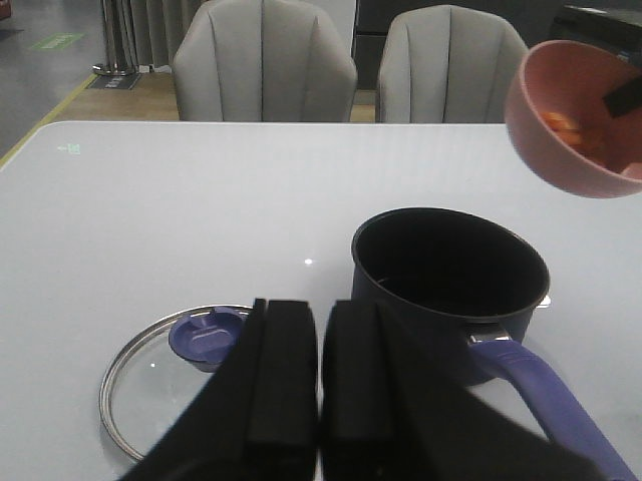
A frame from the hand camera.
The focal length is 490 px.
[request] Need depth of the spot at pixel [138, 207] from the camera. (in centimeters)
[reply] 65.0
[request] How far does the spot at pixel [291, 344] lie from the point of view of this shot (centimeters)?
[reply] 9.2
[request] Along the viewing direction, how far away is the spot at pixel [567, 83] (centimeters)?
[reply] 39.3
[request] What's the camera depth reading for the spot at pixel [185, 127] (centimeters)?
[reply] 89.9
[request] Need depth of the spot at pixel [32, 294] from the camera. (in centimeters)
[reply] 49.3
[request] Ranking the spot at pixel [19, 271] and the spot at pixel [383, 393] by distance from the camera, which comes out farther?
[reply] spot at pixel [19, 271]
